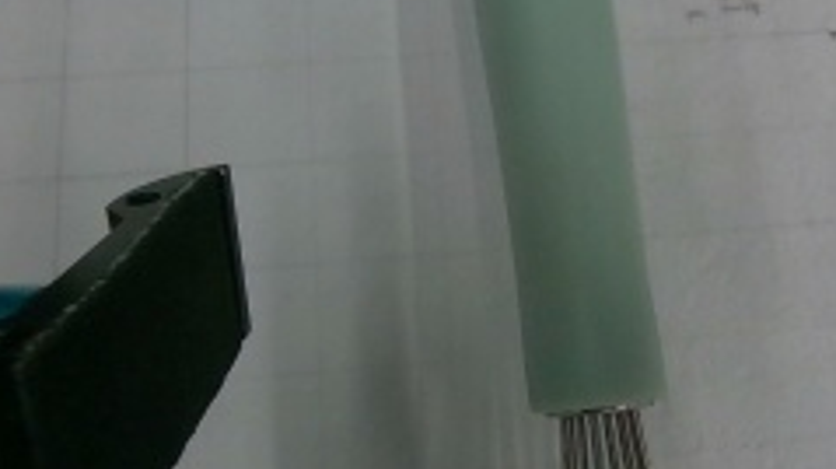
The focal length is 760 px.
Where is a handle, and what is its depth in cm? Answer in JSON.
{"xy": [554, 99], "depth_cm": 12.5}
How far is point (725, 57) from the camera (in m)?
0.153
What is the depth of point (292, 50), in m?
0.149
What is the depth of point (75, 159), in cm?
14.2
